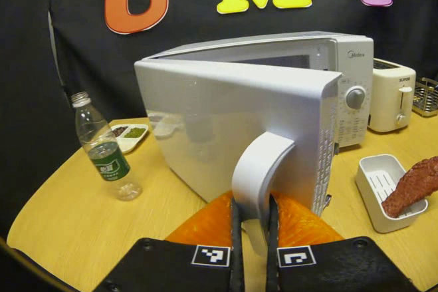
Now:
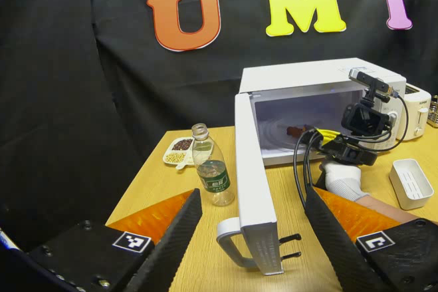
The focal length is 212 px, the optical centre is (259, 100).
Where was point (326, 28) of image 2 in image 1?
[287, 4]
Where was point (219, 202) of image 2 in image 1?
[125, 195]
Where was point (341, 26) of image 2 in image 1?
[306, 2]
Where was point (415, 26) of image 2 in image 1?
[396, 4]
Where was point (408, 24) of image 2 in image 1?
[387, 0]
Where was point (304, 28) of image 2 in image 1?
[261, 4]
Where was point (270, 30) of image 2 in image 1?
[221, 7]
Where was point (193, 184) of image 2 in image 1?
hidden
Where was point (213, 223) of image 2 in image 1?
[108, 220]
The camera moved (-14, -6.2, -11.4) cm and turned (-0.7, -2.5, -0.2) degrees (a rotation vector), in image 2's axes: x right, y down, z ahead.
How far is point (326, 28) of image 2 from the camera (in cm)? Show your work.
In image 1: (287, 4)
Lens distortion: too large to triangulate
Depth: about 78.1 cm
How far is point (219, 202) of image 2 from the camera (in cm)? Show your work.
In image 1: (125, 195)
Lens distortion: too large to triangulate
Depth: about 39.1 cm
